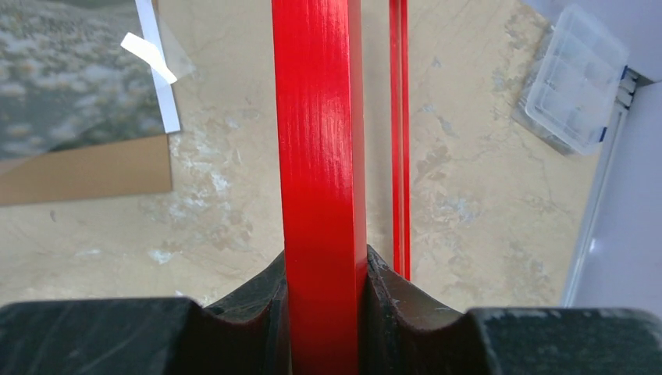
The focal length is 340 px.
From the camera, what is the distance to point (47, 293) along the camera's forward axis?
0.339 meters

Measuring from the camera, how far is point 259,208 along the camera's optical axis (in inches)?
15.89

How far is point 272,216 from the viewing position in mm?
408

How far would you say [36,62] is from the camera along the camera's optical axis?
343 mm

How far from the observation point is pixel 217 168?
0.392 meters

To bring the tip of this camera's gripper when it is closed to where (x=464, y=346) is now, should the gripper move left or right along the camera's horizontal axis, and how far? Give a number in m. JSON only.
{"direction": "right", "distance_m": 0.016}

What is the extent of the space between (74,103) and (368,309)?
397mm

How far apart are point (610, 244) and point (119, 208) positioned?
2.375 feet

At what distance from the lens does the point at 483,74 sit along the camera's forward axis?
0.508 m

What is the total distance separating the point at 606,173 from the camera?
0.584 m

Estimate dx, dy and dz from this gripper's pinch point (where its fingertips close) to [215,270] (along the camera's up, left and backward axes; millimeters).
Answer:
(-63, 138, -238)

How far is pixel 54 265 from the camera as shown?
1.122ft

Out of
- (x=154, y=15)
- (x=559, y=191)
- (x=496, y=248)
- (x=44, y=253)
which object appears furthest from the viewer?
(x=559, y=191)

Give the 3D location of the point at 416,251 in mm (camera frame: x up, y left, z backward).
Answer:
(-81, -107, -459)

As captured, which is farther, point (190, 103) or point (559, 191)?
point (559, 191)

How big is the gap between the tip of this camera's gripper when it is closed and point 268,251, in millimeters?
272

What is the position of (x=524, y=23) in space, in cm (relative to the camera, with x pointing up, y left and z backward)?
(27.1, -30.0, -53.8)

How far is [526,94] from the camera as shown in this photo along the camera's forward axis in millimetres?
514

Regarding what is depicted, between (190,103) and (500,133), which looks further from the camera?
(500,133)

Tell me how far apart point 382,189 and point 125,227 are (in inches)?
12.14

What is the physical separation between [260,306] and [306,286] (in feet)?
0.062

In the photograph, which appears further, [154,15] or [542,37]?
[542,37]

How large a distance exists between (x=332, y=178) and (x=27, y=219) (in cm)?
39.9

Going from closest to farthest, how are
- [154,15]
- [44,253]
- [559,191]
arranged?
[44,253]
[154,15]
[559,191]

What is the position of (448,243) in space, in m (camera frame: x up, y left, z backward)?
(-0.072, -0.156, -0.475)

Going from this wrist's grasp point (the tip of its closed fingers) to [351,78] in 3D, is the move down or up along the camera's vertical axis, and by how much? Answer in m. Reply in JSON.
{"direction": "up", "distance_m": 0.056}

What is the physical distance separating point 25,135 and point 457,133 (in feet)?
1.679
